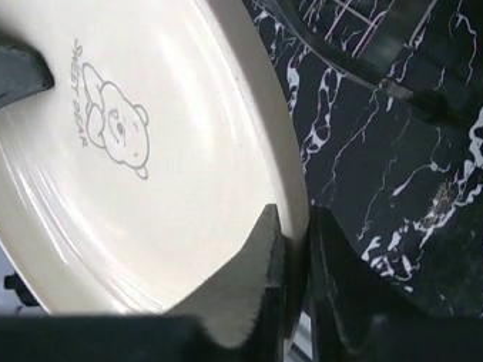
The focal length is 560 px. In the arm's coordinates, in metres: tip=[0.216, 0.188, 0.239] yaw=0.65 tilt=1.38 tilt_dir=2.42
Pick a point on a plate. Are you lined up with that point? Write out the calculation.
Plate: at (120, 183)
Where the gripper would land if lowered vertically: (298, 215)
Gap right in the image ≈ -0.072 m
Gap up in the image ≈ 0.024 m
Image right, in the arm's axes = (cos(yaw), sin(yaw)) = (cos(0.65), sin(0.65)) = (0.796, 0.605)
Image up, in the arm's axes = (-sin(yaw), cos(yaw)) = (-0.605, 0.796)
Move = gap right * image right + gap up * image up = -0.072 * (0.796, 0.605) + 0.024 * (-0.605, 0.796) = (-0.072, -0.024) m
New position = tip + move = (0.216, 0.188) + (-0.072, -0.024) = (0.144, 0.164) m
Length of the move = sqrt((-0.072)^2 + (-0.024)^2) = 0.076 m
Lined up (within 0.02 m)? 0.076 >= 0.02, so no
